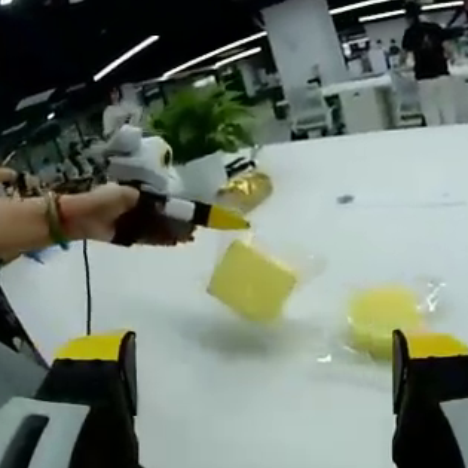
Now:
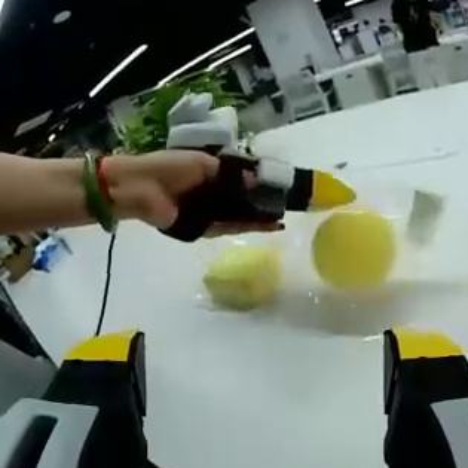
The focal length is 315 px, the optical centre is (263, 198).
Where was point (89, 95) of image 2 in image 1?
[94, 79]
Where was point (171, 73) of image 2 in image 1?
[177, 66]
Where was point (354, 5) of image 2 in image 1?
[367, 21]
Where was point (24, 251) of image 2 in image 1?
hidden
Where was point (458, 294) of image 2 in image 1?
hidden
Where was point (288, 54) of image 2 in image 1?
[297, 62]
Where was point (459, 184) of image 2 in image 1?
[460, 238]
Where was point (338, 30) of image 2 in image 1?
[348, 44]
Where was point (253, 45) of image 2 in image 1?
[263, 48]
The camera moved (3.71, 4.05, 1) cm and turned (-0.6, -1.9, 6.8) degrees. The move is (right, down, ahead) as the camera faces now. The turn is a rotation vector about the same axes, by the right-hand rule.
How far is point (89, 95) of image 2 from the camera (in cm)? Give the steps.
Same point in image 1: (94, 79)
Lens distortion: too large to triangulate
Depth by eye: about 488.5 cm
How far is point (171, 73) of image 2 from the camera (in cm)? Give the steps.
Same point in image 1: (177, 66)
Lens distortion: too large to triangulate
Depth by eye: about 518.7 cm
